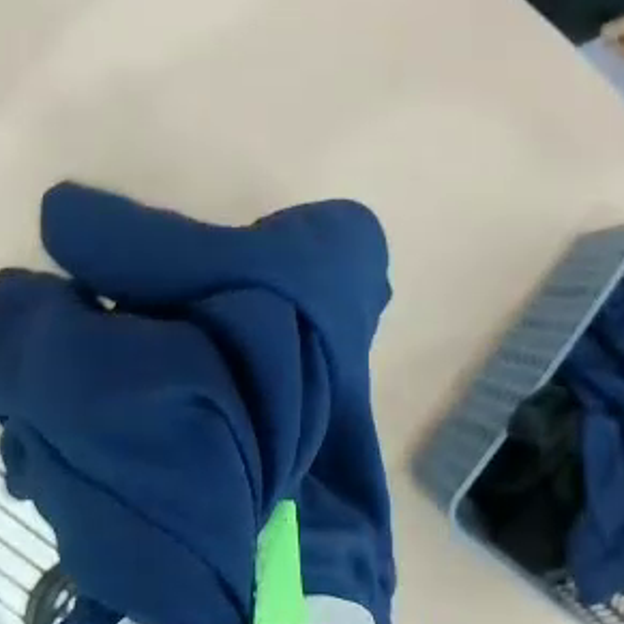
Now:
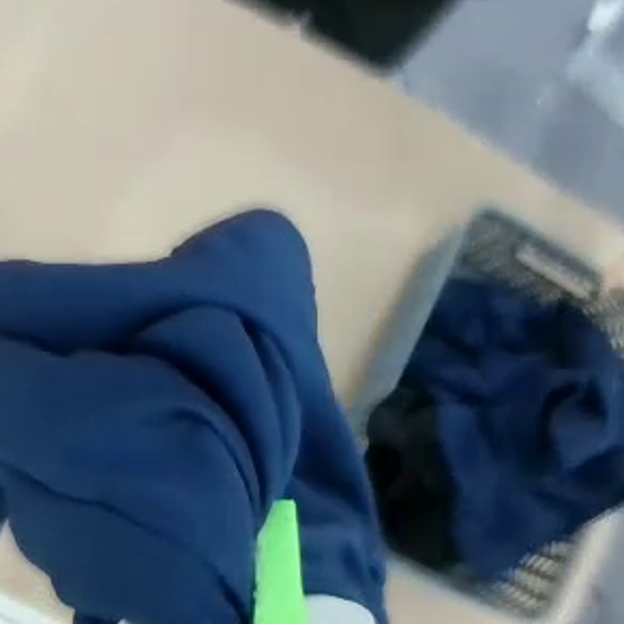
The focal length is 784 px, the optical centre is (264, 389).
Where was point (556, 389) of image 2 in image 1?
out of view
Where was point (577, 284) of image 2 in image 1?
out of view
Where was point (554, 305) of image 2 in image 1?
out of view
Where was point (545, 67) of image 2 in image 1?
out of view
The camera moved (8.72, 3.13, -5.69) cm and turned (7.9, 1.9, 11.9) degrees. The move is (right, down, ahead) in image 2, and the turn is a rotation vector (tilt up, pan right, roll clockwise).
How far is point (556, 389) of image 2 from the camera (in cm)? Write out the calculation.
Same point in image 1: out of view, so can't triangulate
Estimated depth ≈ 54.7 cm
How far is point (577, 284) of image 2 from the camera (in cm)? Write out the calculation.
Same point in image 1: out of view, so can't triangulate
Estimated depth ≈ 66.9 cm
